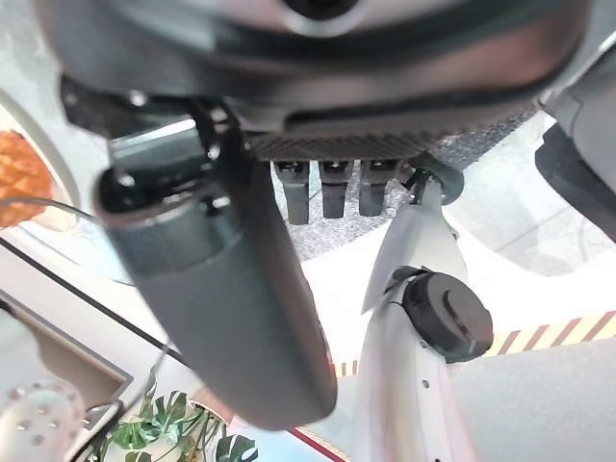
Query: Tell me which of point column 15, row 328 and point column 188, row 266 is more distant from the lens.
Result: point column 15, row 328
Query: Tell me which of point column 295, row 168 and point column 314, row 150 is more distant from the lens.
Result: point column 295, row 168
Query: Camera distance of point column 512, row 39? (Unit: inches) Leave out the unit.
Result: 1.8
